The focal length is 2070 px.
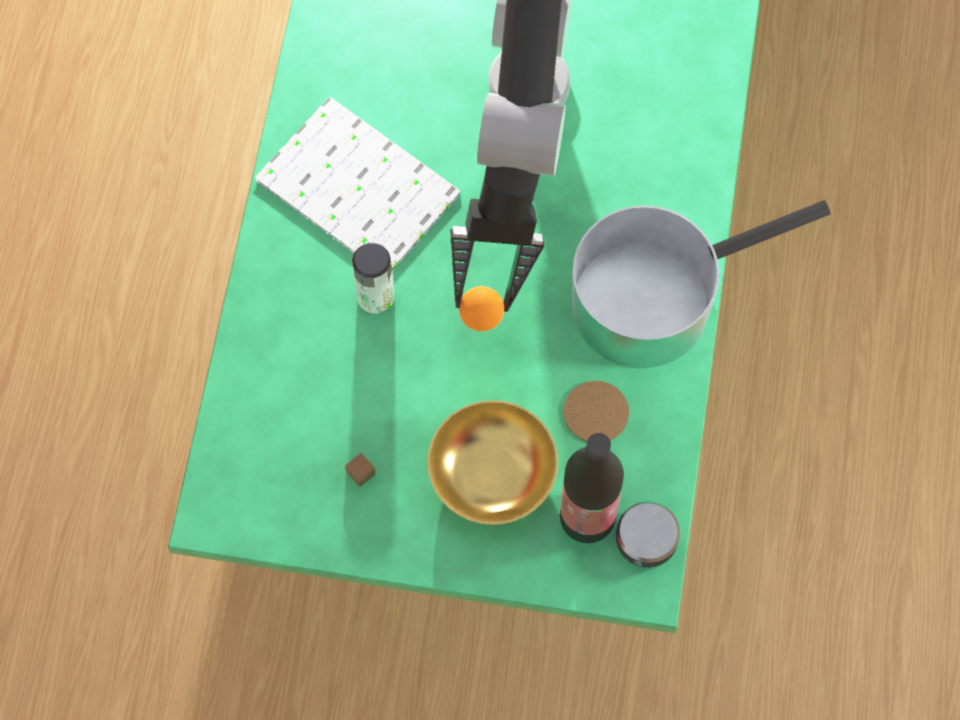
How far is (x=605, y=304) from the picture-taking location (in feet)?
9.621

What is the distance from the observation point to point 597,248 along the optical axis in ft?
9.627

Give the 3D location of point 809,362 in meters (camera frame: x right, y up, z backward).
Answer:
(0.574, -0.004, -3.613)

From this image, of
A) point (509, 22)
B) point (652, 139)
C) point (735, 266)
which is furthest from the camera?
point (735, 266)

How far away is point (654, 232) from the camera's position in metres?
2.931

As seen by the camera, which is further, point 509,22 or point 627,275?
point 627,275

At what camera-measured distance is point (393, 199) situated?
2985 mm

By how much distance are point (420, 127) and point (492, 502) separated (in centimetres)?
58.6

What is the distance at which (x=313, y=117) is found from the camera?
9.954ft

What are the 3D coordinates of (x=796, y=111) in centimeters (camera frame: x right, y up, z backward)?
(57.9, 45.5, -379.3)

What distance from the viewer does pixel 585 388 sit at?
288.6cm

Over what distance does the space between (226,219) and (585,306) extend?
1.099 m

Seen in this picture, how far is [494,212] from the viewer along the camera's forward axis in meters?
2.658

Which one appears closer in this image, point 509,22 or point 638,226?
point 509,22

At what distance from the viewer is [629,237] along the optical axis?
2.949 meters

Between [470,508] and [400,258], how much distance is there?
0.386 metres

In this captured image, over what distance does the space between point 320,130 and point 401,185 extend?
0.149 meters
